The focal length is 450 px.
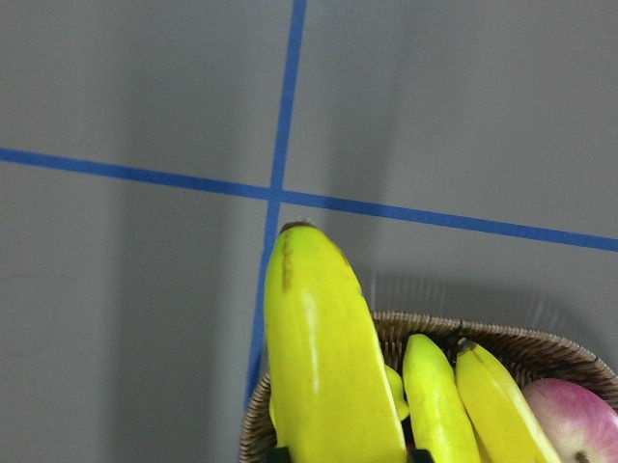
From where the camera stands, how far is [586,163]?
364mm

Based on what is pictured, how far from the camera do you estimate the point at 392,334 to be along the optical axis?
35.1 cm

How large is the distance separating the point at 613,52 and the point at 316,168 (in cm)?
25.5

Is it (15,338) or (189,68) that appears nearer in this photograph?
(189,68)

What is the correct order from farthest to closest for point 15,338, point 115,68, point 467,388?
point 15,338 → point 115,68 → point 467,388

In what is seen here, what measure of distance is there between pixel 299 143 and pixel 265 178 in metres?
0.04

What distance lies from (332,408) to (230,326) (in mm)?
249

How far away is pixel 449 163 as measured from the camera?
0.36 metres

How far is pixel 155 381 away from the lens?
38.2 cm

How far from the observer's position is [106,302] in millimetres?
373

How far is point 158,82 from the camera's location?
354mm

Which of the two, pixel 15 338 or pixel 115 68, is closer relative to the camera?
pixel 115 68

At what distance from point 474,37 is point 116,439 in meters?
0.45

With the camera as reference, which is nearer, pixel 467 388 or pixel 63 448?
pixel 467 388

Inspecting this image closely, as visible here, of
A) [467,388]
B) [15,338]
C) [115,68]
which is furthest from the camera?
[15,338]

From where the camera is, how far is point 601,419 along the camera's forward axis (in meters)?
0.30

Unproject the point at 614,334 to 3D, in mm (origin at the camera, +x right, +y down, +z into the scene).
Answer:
(261, 89, 379)

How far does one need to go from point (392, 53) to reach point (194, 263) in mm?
234

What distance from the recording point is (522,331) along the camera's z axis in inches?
12.99

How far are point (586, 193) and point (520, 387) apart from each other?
16.9 centimetres

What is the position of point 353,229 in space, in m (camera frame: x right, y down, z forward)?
(0.037, -0.001, 0.368)

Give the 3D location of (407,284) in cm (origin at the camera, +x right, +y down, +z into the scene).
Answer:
(8.2, 4.5, 37.4)

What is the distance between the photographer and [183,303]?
1.227ft
